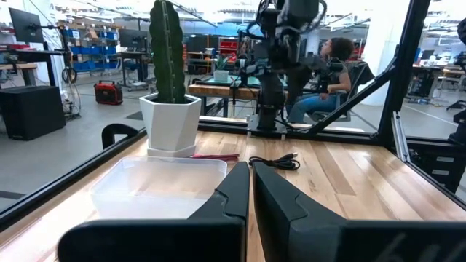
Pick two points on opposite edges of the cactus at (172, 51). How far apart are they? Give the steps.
Actual size ≈ 6.5 cm
Edges: (154, 52), (183, 51)
Size in pixels = √((183 - 154)² + (52 - 51)²) = 29 px
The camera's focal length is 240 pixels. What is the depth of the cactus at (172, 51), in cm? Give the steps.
Depth = focal length × actual size / size in pixels = 240 × 6.5 / 29 = 53.8 cm
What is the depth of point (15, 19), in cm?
323.1
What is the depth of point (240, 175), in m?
0.09
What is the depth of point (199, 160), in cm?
53.5
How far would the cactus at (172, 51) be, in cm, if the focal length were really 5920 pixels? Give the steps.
Depth = focal length × actual size / size in pixels = 5920 × 6.5 / 29 = 1326.9 cm
